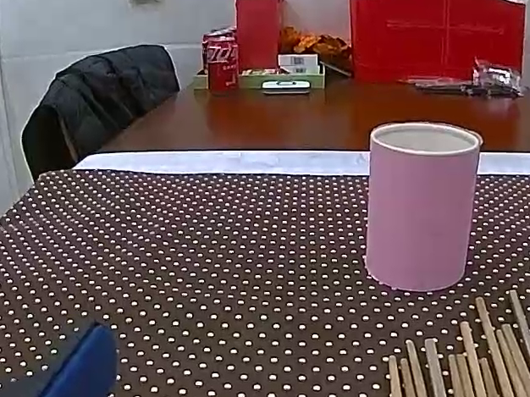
Does the right side of the frame lie nearer to the pink cup than the left side does?
yes
If the pink cup swapped spots with whatever lies at the centre of the frame, would the centre item head right or left?
right
